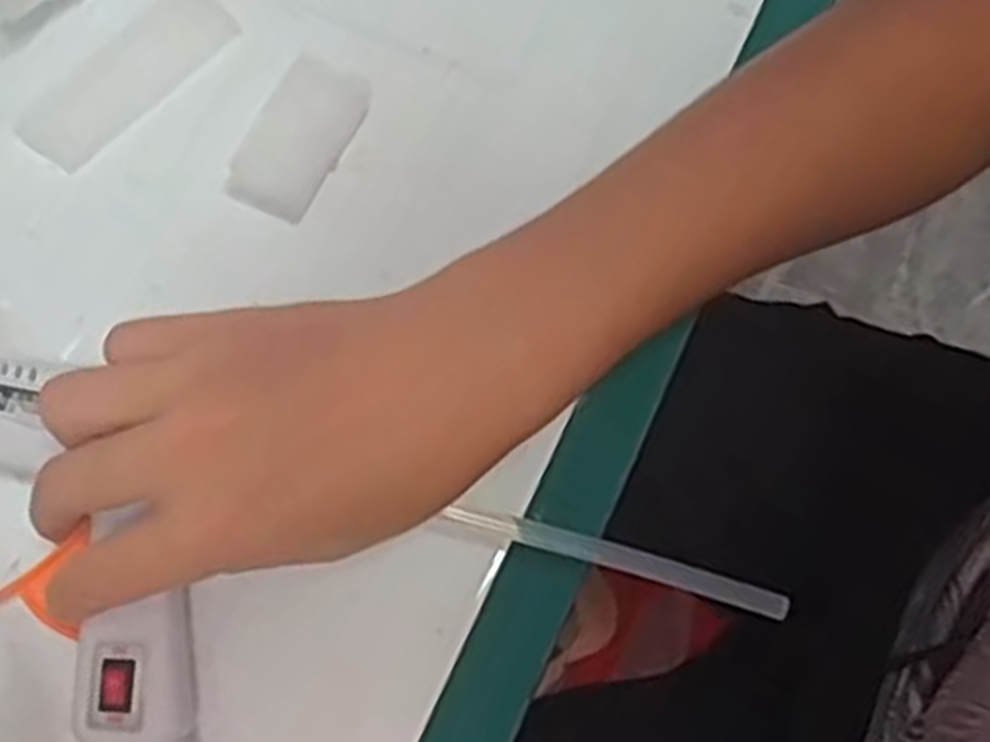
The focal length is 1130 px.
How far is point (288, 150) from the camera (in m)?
0.394
